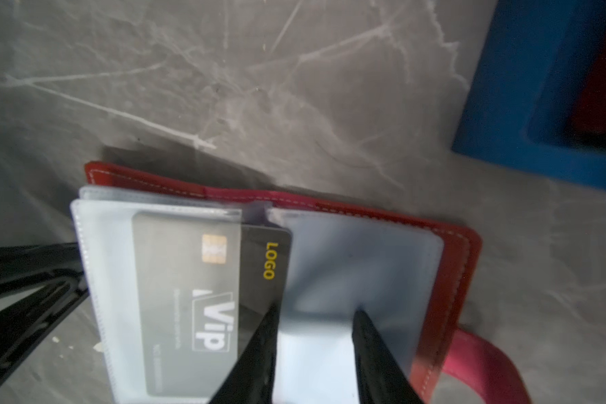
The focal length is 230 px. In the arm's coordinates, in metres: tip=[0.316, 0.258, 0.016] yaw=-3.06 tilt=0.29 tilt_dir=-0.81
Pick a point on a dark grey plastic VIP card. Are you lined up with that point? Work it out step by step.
Dark grey plastic VIP card: at (264, 252)
Spot straight below the gripper: (307, 326)
Error right in the image ≈ -0.014 m
Error up in the image ≈ 0.033 m
Image right, in the arm's axes = (cos(yaw), sin(yaw)) = (cos(-3.06), sin(-3.06)) = (-0.997, -0.082)
Image up, in the arm's axes = (-sin(yaw), cos(yaw)) = (0.082, -0.997)
Move = error right × image right + error up × image up = -0.014 × (-0.997, -0.082) + 0.033 × (0.082, -0.997) = (0.017, -0.032) m
New position = tip + move = (0.316, 0.258) + (0.017, -0.032) = (0.333, 0.226) m
Distance to move = √(0.017² + (-0.032)²) = 0.036 m
Lined up (within 0.02 m)? 0.036 ≥ 0.02, so no
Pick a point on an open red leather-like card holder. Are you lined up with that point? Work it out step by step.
Open red leather-like card holder: at (460, 264)
Spot straight below the gripper: (307, 326)
Error right in the image ≈ 0.055 m
Error up in the image ≈ 0.030 m
Image right, in the arm's axes = (cos(yaw), sin(yaw)) = (cos(-3.06), sin(-3.06)) = (-0.997, -0.082)
Image up, in the arm's axes = (-sin(yaw), cos(yaw)) = (0.082, -0.997)
Move = error right × image right + error up × image up = 0.055 × (-0.997, -0.082) + 0.030 × (0.082, -0.997) = (-0.052, -0.034) m
New position = tip + move = (0.316, 0.258) + (-0.052, -0.034) = (0.264, 0.224) m
Distance to move = √((-0.052)² + (-0.034)²) = 0.062 m
Lined up (within 0.02 m)? 0.062 ≥ 0.02, so no
